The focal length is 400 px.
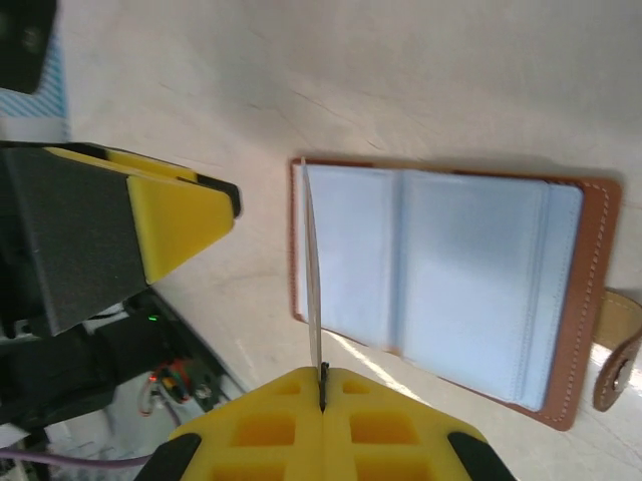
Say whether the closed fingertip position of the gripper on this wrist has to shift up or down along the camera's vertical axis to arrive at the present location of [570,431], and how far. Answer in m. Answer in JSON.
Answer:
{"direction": "down", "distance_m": 0.046}

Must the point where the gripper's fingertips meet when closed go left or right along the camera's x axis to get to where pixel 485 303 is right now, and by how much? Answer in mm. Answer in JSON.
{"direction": "right", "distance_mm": 70}

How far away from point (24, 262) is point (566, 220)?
18.4 centimetres

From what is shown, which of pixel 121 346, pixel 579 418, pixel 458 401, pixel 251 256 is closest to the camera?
pixel 579 418

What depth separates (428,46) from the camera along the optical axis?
0.166m

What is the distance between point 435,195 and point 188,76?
215 millimetres

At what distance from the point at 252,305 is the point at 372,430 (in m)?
0.245

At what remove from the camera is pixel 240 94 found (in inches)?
10.06

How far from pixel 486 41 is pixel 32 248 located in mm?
174

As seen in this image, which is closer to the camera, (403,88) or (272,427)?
(272,427)

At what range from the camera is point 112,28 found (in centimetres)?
35.1

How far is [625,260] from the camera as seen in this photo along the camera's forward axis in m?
0.138

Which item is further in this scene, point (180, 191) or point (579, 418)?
point (579, 418)

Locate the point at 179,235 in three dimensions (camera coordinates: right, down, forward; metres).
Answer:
(-0.047, -0.002, 0.134)

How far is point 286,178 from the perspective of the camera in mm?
245

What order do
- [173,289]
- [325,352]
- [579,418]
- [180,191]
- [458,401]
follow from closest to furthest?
[180,191]
[579,418]
[458,401]
[325,352]
[173,289]

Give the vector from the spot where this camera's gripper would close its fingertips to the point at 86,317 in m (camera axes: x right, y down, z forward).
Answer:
(-0.076, -0.011, 0.035)

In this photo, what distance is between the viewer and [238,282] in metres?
0.313

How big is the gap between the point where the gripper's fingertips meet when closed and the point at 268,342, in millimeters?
220

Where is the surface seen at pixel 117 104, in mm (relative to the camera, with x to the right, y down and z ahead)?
(-193, -134, 381)

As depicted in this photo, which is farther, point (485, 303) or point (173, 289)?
point (173, 289)

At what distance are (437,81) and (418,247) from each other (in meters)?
0.072

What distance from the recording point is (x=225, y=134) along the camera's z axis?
27.6 cm

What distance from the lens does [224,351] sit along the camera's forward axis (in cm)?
35.8

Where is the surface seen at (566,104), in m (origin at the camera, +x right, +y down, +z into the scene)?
(0.089, -0.049, 0.138)

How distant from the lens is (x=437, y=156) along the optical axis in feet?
0.576

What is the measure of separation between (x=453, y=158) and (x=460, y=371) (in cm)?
9.7
